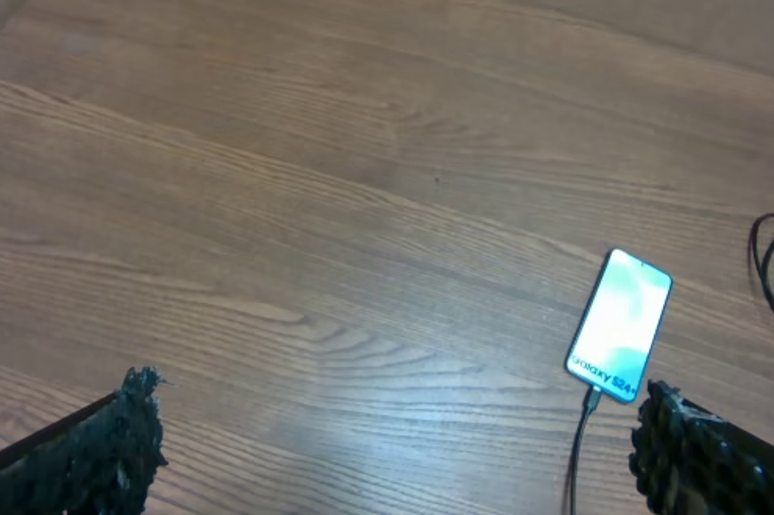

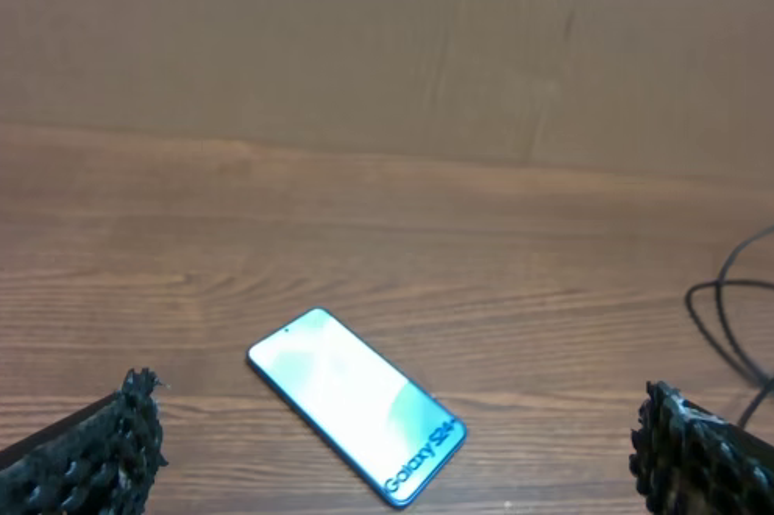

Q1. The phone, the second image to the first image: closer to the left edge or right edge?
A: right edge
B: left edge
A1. A

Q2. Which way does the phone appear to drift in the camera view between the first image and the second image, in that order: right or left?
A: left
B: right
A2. A

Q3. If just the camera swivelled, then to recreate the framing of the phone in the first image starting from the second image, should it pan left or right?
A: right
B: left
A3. B

